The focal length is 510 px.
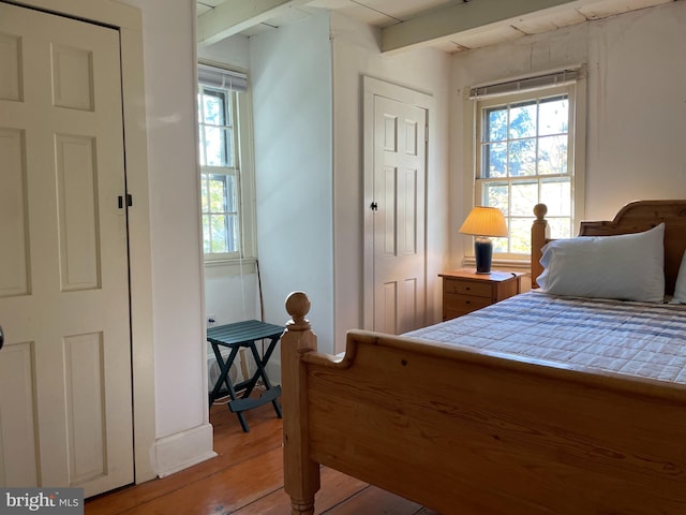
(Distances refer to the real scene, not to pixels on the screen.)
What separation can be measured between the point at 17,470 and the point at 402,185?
9.04 feet

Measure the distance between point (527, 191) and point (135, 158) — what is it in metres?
2.79

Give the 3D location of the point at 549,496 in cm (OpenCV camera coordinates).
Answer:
(49, 57, 122)

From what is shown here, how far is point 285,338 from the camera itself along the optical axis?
5.72 feet

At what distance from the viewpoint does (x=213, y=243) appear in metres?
3.43

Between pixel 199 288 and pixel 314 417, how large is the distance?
39.8 inches

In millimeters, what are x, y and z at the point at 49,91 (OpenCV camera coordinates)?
(-1110, -627, 1930)

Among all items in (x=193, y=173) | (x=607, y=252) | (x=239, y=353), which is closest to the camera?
(x=193, y=173)

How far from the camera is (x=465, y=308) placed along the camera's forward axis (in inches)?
143

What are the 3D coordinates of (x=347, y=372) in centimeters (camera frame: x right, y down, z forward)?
(2, 36, 161)

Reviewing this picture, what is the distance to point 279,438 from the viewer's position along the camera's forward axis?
270 centimetres

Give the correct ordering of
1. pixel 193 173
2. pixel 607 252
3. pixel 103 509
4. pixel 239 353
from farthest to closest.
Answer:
pixel 239 353 > pixel 607 252 > pixel 193 173 > pixel 103 509

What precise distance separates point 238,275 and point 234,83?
1304 mm

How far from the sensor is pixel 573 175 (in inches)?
139

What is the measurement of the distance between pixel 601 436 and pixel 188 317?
1.83 m

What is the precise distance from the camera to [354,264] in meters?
3.35

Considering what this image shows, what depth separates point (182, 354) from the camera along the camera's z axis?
94.0 inches

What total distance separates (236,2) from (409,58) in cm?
137

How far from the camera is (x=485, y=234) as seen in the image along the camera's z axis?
11.8ft

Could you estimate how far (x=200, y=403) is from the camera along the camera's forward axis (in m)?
2.47

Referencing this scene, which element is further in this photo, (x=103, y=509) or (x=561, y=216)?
(x=561, y=216)

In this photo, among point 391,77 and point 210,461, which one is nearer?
point 210,461
